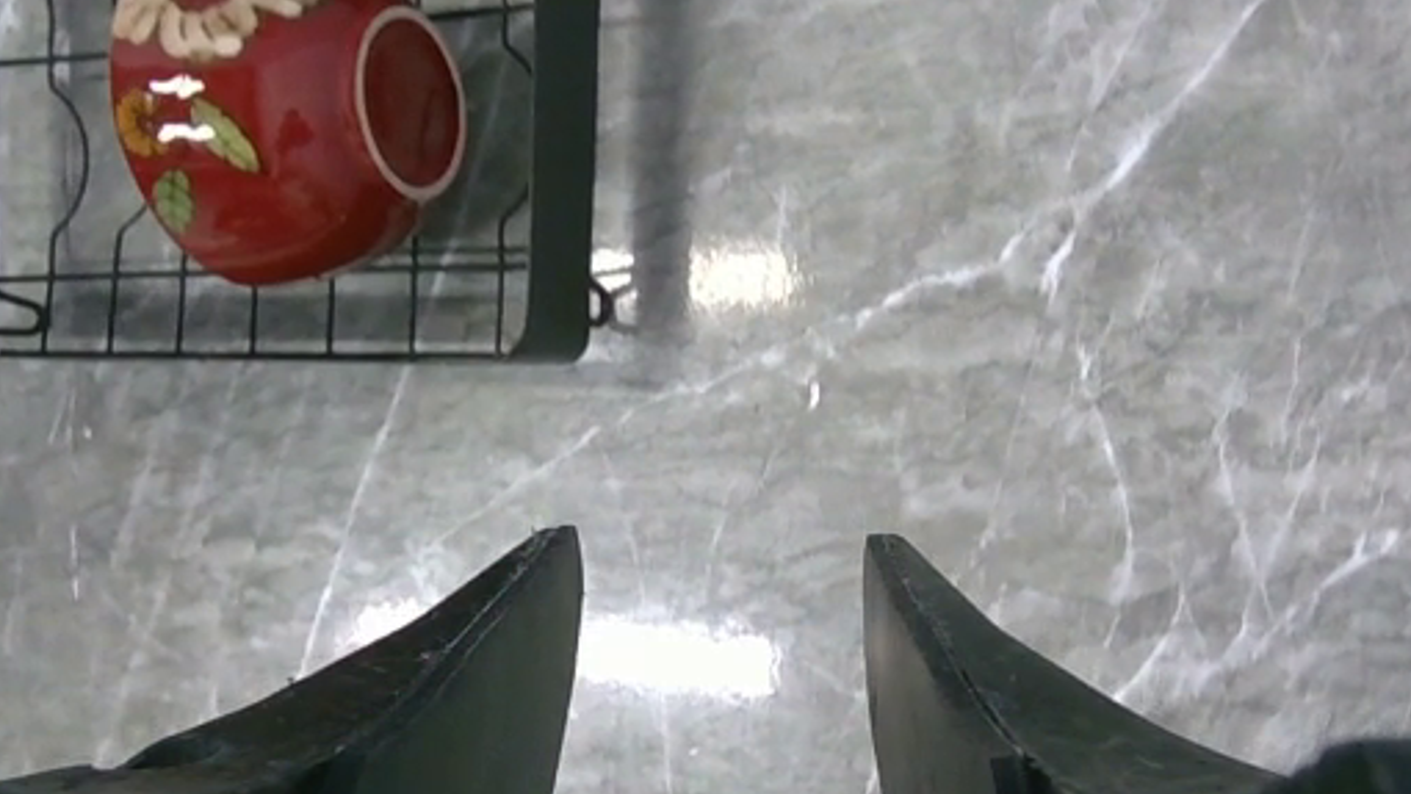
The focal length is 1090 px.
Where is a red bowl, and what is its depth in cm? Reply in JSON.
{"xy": [286, 100], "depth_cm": 31.0}
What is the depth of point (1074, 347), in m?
0.357
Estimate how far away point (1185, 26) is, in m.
0.343
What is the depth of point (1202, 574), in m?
0.348
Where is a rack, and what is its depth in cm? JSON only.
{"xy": [23, 253], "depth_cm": 48.0}
